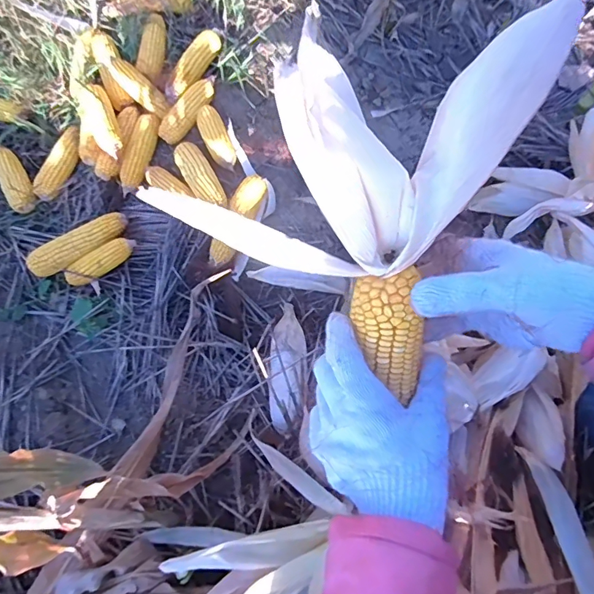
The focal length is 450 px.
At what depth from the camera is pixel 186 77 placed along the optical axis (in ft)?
3.153

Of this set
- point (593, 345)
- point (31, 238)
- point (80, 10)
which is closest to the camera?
point (593, 345)

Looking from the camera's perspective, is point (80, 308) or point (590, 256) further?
point (80, 308)

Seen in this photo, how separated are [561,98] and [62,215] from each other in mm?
1155

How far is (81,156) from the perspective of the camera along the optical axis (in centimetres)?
95.6

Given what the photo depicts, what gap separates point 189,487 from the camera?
0.647 m

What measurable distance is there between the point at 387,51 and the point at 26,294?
97.0cm

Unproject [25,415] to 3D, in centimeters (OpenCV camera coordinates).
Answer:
(-46.1, 20.1, 77.1)

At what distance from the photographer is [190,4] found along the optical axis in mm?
1061

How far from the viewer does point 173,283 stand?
84.8 centimetres

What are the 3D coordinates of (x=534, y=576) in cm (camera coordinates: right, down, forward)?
(25.9, 30.5, 49.4)

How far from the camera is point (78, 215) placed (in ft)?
3.127

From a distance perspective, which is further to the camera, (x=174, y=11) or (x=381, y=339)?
(x=174, y=11)

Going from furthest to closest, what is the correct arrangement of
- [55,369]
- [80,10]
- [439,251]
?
[80,10] > [55,369] > [439,251]

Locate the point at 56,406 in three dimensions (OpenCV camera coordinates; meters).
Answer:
(-0.424, 0.193, 0.800)

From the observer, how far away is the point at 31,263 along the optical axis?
869 millimetres

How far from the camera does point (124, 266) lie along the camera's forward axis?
0.907 m

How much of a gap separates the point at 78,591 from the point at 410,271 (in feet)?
1.941

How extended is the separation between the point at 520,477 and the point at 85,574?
22.42 inches

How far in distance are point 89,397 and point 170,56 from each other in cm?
74.9

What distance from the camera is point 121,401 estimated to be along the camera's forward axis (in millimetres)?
817

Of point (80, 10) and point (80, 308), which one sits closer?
point (80, 308)

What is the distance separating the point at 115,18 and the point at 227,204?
22.94 inches
